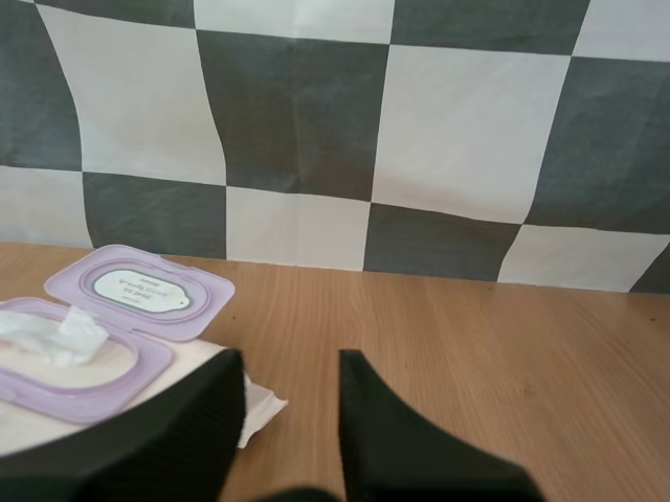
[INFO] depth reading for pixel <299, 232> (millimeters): 445
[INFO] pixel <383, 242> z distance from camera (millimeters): 447
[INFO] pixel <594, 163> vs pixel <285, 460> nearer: pixel <285, 460>
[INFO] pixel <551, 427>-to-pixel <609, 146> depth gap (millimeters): 85
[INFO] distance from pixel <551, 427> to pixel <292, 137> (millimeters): 319
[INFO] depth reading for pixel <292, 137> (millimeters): 382
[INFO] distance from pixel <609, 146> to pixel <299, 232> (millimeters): 311
